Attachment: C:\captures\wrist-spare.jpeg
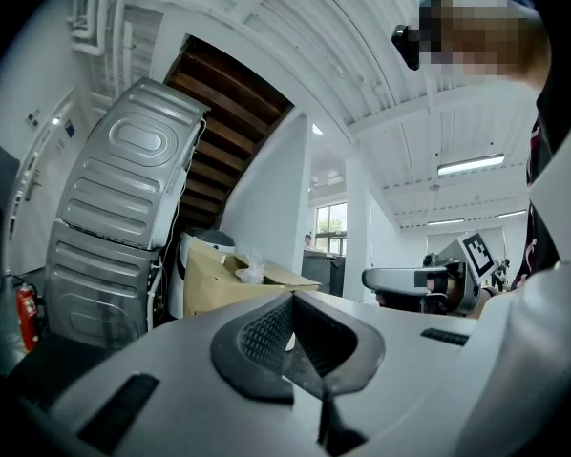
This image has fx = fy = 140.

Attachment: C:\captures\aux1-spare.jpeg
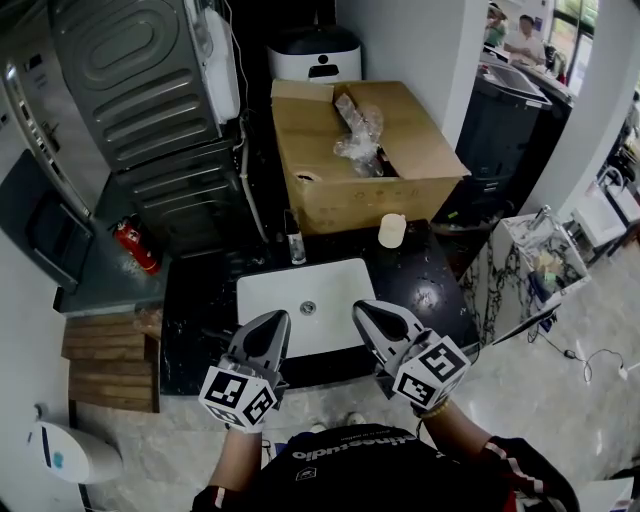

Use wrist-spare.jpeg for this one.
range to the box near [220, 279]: 44.8 centimetres
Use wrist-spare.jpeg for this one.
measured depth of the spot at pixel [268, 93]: 115.7 centimetres
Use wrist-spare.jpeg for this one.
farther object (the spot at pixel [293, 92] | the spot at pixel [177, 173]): the spot at pixel [293, 92]
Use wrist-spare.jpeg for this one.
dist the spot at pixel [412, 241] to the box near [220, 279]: 688.1 centimetres
